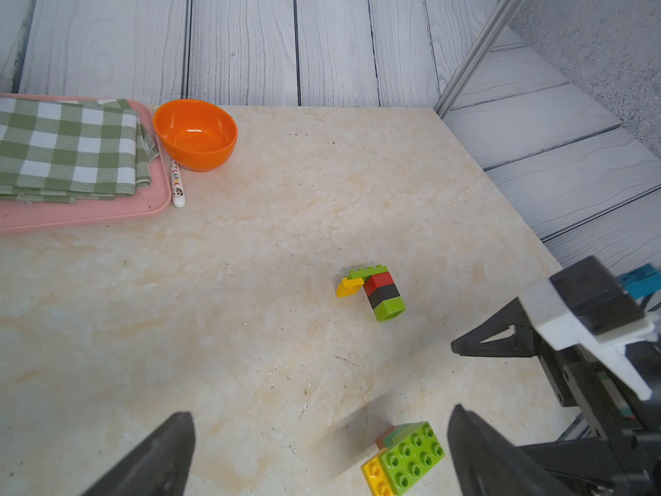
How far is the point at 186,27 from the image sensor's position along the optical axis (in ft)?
1.471

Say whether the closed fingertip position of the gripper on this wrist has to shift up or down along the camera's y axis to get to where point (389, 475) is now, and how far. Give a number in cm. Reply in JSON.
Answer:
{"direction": "down", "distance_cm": 13.3}

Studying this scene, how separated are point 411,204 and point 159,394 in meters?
0.496

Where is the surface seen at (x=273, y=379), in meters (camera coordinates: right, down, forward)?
(-0.066, 0.141, 0.308)

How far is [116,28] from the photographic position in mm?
397

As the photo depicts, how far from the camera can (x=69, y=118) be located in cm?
35.6

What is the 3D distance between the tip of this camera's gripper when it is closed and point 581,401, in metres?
0.200

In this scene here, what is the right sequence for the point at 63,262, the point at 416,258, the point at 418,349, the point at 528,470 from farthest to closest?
the point at 416,258, the point at 418,349, the point at 63,262, the point at 528,470

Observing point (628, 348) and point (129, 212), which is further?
point (129, 212)

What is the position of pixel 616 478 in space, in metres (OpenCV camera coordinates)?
(0.158, 0.119, 0.155)

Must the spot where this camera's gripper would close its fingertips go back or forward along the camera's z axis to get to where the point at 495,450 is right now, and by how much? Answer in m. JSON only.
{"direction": "back", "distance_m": 0.021}

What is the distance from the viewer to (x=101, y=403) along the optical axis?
9.56 inches

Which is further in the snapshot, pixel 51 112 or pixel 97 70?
pixel 97 70

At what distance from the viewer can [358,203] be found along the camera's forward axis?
510 mm

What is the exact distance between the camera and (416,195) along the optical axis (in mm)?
583

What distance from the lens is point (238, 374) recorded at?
0.977ft

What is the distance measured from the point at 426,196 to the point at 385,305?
30.1 cm

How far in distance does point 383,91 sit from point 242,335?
63.4 centimetres

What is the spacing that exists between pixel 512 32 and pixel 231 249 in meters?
0.754

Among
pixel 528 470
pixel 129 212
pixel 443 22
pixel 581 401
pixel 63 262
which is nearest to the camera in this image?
pixel 528 470

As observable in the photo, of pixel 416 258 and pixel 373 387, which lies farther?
pixel 416 258

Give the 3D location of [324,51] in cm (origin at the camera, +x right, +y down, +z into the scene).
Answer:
(-1.4, -36.9, 58.0)

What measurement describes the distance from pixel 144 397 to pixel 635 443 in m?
0.372

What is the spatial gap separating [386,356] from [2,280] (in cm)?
43.6

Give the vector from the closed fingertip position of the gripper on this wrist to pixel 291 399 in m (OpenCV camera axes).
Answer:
(-0.040, 0.106, 0.211)

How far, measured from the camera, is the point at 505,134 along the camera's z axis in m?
0.685

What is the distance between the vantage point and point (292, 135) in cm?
53.8
